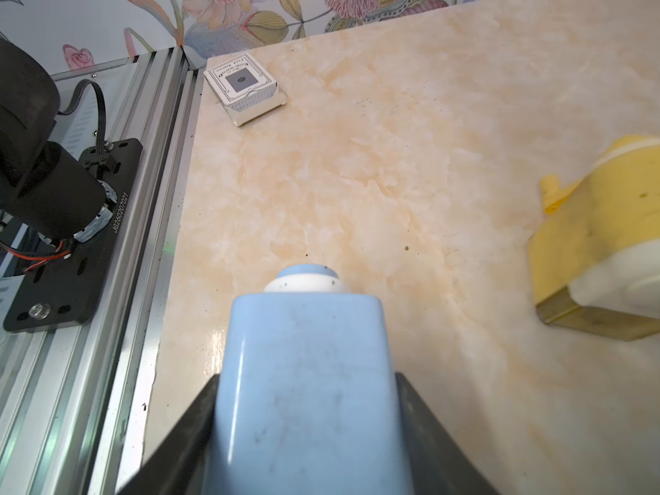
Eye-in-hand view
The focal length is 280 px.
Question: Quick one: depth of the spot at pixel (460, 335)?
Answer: It's 0.184 m away.

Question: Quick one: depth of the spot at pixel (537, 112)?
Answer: It's 0.274 m away.

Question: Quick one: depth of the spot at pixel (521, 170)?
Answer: It's 0.244 m away.

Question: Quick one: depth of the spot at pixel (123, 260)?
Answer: It's 0.230 m away.

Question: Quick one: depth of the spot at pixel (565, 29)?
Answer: It's 0.336 m away.

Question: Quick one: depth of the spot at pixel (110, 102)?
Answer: It's 0.353 m away.

